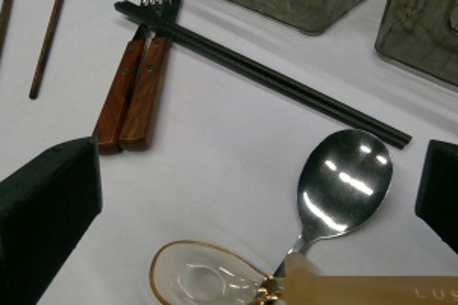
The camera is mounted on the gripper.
Quick one: depth of the spoon bowl?
a. 4.3 centimetres
b. 14.2 centimetres
c. 9.5 centimetres
d. 6.4 centimetres
Answer: b.
Not the length, the width: how wide is the spoon bowl?
a. 1.6 centimetres
b. 1.0 centimetres
c. 3.6 centimetres
d. 2.4 centimetres
Answer: c.
